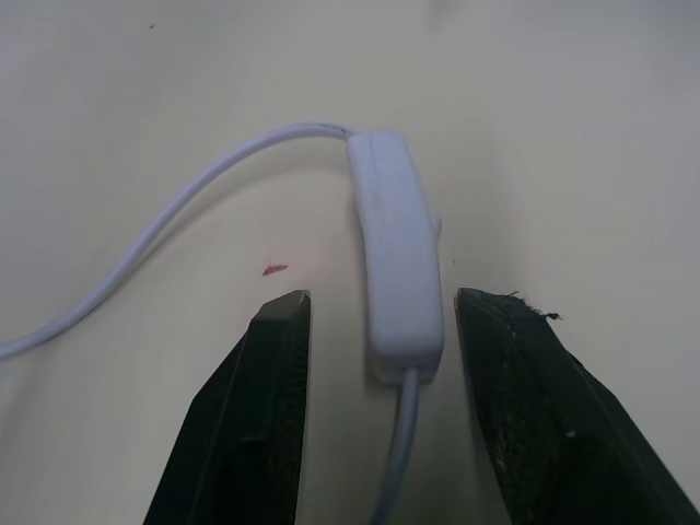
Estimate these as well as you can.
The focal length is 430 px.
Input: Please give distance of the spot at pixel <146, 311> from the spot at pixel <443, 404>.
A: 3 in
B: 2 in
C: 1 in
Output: A
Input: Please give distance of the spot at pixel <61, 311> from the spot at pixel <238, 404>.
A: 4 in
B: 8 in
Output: A
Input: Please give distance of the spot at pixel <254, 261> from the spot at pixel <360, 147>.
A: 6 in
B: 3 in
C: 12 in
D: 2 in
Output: D
